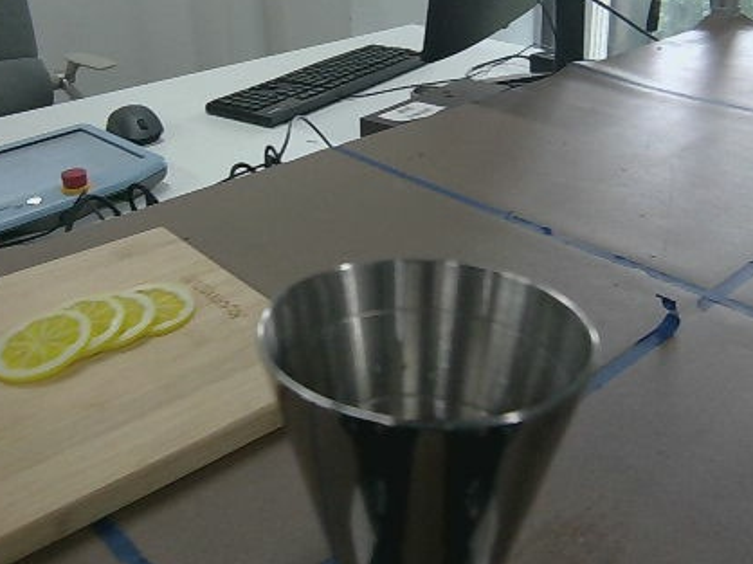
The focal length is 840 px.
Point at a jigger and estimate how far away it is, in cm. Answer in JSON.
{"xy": [431, 379], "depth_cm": 14.5}
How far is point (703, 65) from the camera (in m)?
1.095
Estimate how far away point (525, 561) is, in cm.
36.2
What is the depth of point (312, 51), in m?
1.620
